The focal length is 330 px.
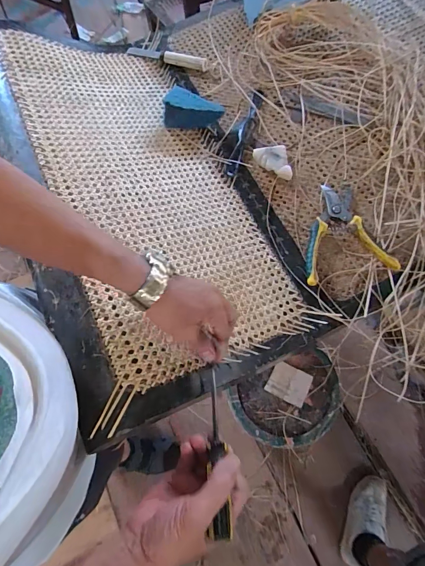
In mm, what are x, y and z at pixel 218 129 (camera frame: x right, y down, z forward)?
(12, -300, 655)

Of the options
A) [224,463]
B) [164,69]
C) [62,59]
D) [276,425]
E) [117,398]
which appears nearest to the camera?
[224,463]

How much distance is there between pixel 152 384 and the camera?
39.3cm

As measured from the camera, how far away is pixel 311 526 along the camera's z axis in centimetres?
106.7

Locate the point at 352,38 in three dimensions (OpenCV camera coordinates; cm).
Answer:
(28.6, -50.0, 68.4)

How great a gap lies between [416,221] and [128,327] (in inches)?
18.38

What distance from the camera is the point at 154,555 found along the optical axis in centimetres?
30.0

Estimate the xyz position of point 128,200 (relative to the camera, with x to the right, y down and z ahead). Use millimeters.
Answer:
(-131, -128, 521)

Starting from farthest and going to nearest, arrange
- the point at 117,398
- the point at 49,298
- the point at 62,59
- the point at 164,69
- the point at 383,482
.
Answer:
1. the point at 383,482
2. the point at 164,69
3. the point at 62,59
4. the point at 49,298
5. the point at 117,398

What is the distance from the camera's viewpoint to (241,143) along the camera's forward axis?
25.01 inches

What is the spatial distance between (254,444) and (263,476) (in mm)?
102

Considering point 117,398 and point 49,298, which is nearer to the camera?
point 117,398

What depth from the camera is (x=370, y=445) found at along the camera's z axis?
1140 millimetres

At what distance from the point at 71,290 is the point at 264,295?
28.2 centimetres

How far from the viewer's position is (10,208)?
12.00 inches

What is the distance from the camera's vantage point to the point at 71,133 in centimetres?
54.7

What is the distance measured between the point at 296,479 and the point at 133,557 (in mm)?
936

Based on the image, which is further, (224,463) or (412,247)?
(412,247)

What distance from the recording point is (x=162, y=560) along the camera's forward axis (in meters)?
0.30

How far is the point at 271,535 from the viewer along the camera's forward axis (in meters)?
1.05

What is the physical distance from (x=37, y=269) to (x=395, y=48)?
30.99 inches

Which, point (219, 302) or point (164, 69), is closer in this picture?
point (219, 302)

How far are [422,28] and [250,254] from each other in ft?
2.02
